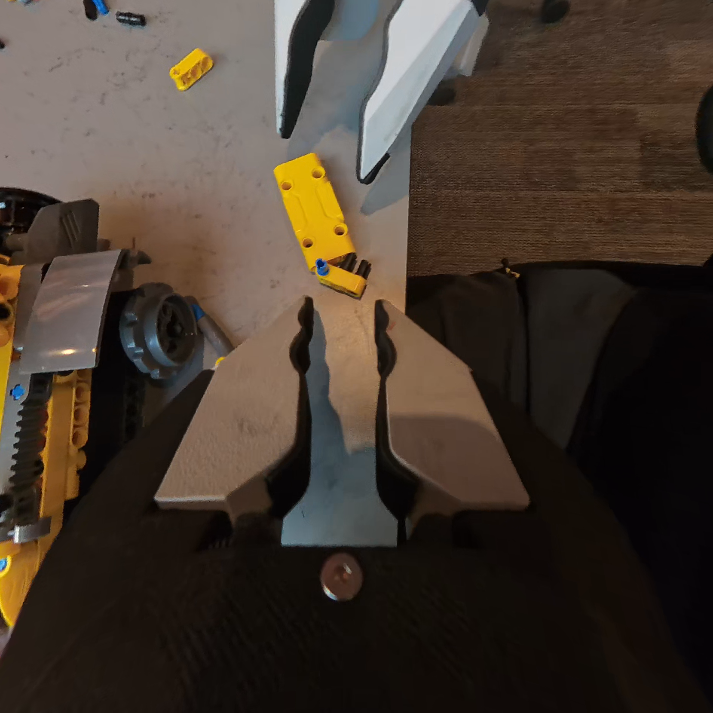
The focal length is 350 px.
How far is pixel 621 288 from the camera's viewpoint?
271 millimetres

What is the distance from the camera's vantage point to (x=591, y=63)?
89.7 centimetres

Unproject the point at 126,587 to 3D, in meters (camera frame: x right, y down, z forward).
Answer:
(-0.035, 0.034, 0.053)

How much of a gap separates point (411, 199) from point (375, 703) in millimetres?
961

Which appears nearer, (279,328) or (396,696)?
(396,696)

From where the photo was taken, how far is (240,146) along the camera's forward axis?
0.17 meters

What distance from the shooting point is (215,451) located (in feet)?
0.24

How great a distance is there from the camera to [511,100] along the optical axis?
2.938 feet

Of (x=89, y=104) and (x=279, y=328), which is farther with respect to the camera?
(x=89, y=104)

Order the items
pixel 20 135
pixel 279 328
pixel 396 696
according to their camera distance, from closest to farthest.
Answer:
1. pixel 396 696
2. pixel 279 328
3. pixel 20 135

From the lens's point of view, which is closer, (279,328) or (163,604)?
(163,604)

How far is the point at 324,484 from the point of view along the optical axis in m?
0.15

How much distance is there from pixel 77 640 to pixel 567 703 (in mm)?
59

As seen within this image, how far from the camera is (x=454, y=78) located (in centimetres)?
89.9

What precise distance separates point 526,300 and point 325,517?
0.729 feet

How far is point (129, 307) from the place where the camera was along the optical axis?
12.6 cm

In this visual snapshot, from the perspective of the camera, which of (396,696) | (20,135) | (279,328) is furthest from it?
(20,135)

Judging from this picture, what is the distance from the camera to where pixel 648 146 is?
2.841 ft

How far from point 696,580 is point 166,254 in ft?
0.90

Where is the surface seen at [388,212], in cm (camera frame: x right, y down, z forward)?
(1.5, -7.1, 16.6)

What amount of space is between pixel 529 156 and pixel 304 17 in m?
0.97

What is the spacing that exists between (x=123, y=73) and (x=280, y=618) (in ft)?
0.89

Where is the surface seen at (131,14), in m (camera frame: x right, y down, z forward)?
(-0.130, -0.198, 0.182)
